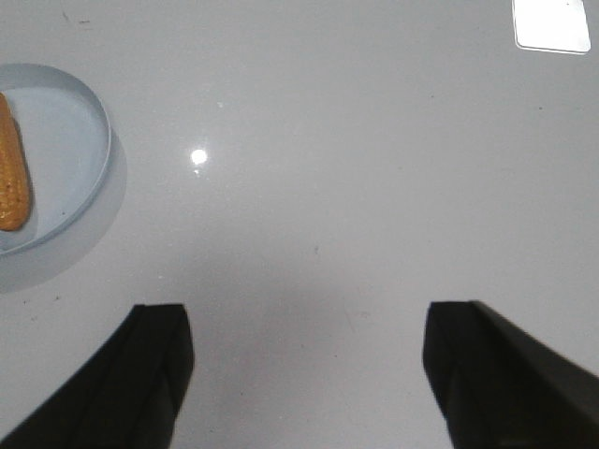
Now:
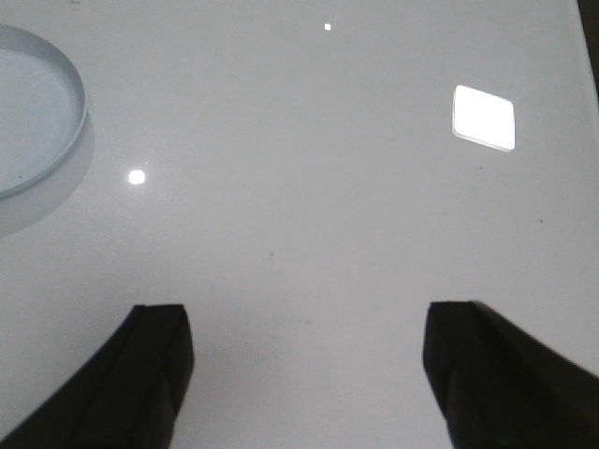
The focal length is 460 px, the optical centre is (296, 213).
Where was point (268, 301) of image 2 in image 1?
[318, 298]
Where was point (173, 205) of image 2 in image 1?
[210, 214]
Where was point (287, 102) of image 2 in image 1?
[310, 78]
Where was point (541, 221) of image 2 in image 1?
out of view
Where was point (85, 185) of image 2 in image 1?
[124, 210]
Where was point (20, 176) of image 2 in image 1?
[63, 212]
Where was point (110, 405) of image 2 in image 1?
on the gripper
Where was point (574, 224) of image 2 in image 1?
out of view
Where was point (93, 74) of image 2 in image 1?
[112, 93]
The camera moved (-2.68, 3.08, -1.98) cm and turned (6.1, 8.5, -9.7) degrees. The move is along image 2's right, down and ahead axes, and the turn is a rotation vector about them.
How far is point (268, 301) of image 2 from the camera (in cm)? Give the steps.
In image 1: (318, 298)
Lens distortion: small
With the camera's turn undone = (318, 298) rotated by (-6.1, -8.5, 9.7) degrees = (230, 347)
Parallax in y = 347 - 301 = 46 px
Pixels from centre = 347 - 213 = 134 px
Depth = (focal length * move down - pixels from centre * move ahead) / parallax = (460 * 3.08 - 134 * (-1.98)) / 46 = (1416.8 - (-265.32)) / 46 = 1682.12 / 46 = 36.6 cm
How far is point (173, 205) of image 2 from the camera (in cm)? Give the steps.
In image 1: (210, 214)
Lens distortion: small
With the camera's turn undone = (210, 214) rotated by (-6.1, -8.5, 9.7) degrees = (133, 243)
Parallax in x = 133 - 173 = -40 px
Pixels from centre = 133 - 296 = -163 px
Depth = (focal length * move right - pixels from centre * move ahead) / parallax = (460 * (-2.68) - (-163) * (-1.98)) / (-40) = (-1232.8 - 322.74) / (-40) = -1555.54 / (-40) = 38.9 cm
